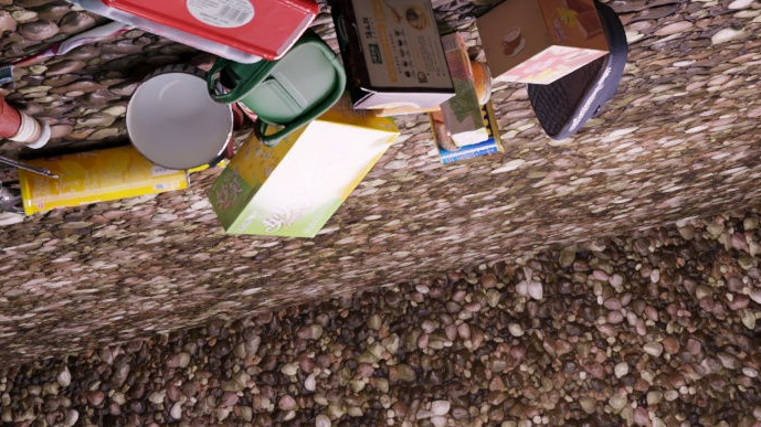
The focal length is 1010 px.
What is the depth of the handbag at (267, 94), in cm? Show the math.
Edges: (213, 100), (317, 34)
Physical size across the view ≈ 12.5 cm
Apparent size = sqrt((317 - 213)^2 + (100 - 34)^2) = 123 px
Depth = focal length * physical size / apparent size = 1010 * 12.5 / 123 = 102.6 cm
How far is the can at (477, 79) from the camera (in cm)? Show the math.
Edges: (371, 110), (492, 92)
Physical size across the view ≈ 15.0 cm
Apparent size = sqrt((492 - 371)^2 + (110 - 92)^2) = 122 px
Depth = focal length * physical size / apparent size = 1010 * 15.0 / 122 = 124.2 cm
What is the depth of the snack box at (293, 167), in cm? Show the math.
Edges: (347, 95), (230, 233)
Physical size across the view ≈ 22.7 cm
Apparent size = sqrt((347 - 230)^2 + (233 - 95)^2) = 181 px
Depth = focal length * physical size / apparent size = 1010 * 22.7 / 181 = 126.7 cm
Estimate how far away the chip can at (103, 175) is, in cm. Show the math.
Edges: (21, 199), (187, 172)
Physical size across the view ≈ 21.6 cm
Apparent size = sqrt((187 - 21)^2 + (199 - 172)^2) = 168 px
Depth = focal length * physical size / apparent size = 1010 * 21.6 / 168 = 129.9 cm
